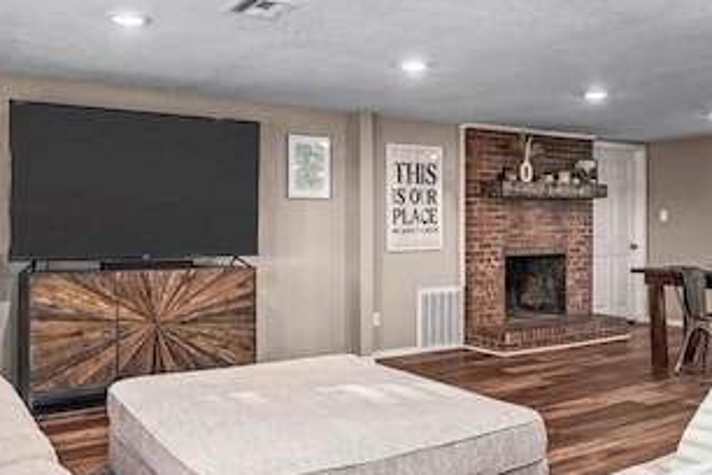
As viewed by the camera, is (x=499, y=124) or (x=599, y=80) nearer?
(x=599, y=80)

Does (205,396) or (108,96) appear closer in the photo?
(205,396)

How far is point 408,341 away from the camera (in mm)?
6288

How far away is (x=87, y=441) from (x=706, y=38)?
3816 millimetres

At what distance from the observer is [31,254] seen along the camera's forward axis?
418cm

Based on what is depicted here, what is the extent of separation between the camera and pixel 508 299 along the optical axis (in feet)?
24.6

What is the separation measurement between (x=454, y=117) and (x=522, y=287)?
229 cm

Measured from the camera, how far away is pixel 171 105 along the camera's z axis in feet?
16.1

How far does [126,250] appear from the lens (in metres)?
4.51

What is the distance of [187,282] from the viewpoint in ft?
15.1

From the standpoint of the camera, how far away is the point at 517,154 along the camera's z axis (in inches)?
275

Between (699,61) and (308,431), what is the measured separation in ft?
10.5

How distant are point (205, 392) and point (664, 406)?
10.3ft

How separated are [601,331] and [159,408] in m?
5.26

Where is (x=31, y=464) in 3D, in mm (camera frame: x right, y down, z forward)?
(-957, 665, 1971)

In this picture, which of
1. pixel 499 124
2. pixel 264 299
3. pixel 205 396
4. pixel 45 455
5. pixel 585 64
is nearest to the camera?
pixel 45 455

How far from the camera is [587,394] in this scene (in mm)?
4803

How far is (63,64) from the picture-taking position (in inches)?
155

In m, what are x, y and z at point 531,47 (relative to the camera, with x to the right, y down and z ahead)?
(0.93, -1.02, 3.68)

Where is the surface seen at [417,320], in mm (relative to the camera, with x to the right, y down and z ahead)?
(544, 746, 6317)

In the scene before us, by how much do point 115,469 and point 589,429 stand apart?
2.60 meters

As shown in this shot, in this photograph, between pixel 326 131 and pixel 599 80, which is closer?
pixel 599 80

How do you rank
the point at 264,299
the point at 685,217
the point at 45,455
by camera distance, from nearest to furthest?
the point at 45,455
the point at 264,299
the point at 685,217
